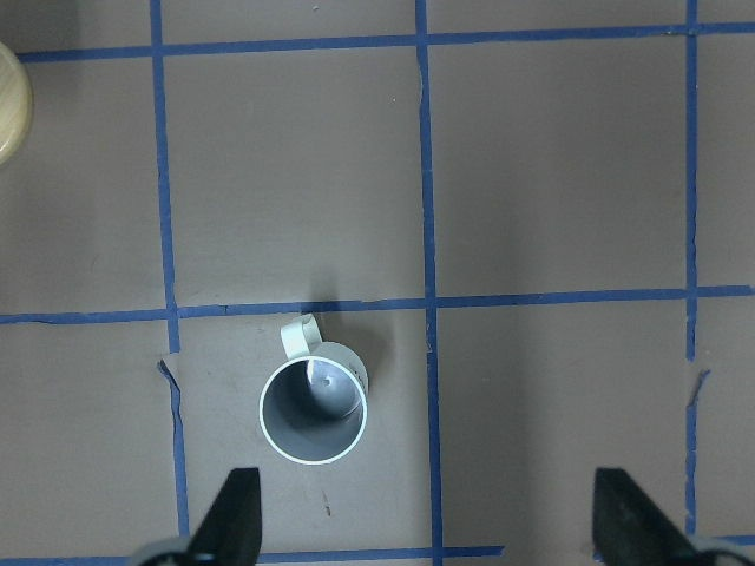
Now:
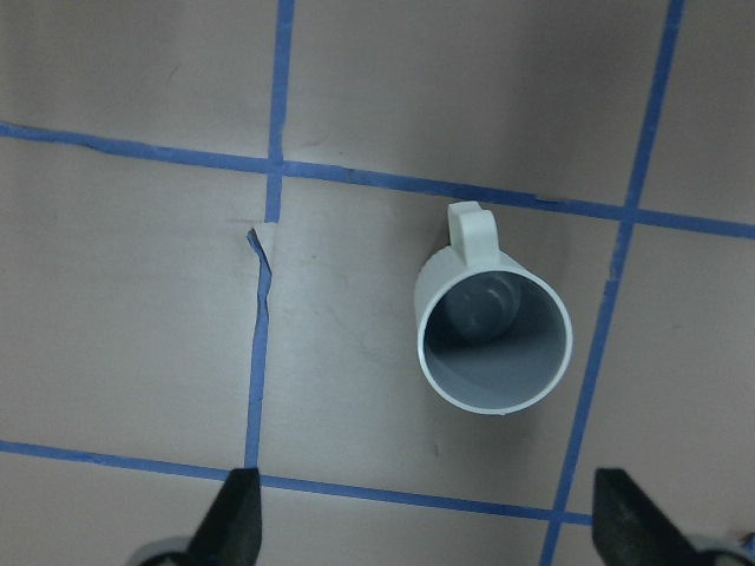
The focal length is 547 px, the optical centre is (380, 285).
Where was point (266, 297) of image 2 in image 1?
[178, 409]
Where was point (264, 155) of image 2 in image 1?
[163, 306]
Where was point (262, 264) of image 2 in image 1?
[172, 385]
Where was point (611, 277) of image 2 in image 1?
[429, 350]
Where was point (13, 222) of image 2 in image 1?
out of view
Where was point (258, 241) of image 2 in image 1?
[167, 368]
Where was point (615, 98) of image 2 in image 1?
[398, 226]
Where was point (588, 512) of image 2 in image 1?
[465, 545]
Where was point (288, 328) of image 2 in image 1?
[198, 430]
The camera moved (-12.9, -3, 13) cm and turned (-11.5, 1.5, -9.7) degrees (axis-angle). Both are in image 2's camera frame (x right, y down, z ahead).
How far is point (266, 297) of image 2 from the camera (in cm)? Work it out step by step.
Same point in image 1: (178, 409)
Lens distortion: small
Without the rotation = (178, 409) rotated by (11.5, -1.5, 9.7) degrees = (157, 262)
Disparity in x = 157 − 266 = -109 px
Pixels from centre = 157 − 380 = -223 px
Depth = (focal length × move right − pixels from centre × move ahead) / disparity = (547 × (-12.9) − (-223) × 13) / (-109) = (-7056.3 − (-2899)) / (-109) = -4157.3 / (-109) = 38.1 cm
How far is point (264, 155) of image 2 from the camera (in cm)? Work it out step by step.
Same point in image 1: (163, 306)
Lens distortion: small
Without the rotation = (163, 306) rotated by (11.5, -1.5, 9.7) degrees = (151, 156)
Disparity in x = 151 − 264 = -113 px
Pixels from centre = 151 − 380 = -229 px
Depth = (focal length × move right − pixels from centre × move ahead) / disparity = (547 × (-12.9) − (-229) × 13) / (-113) = (-7056.3 − (-2977)) / (-113) = -4079.3 / (-113) = 36.1 cm
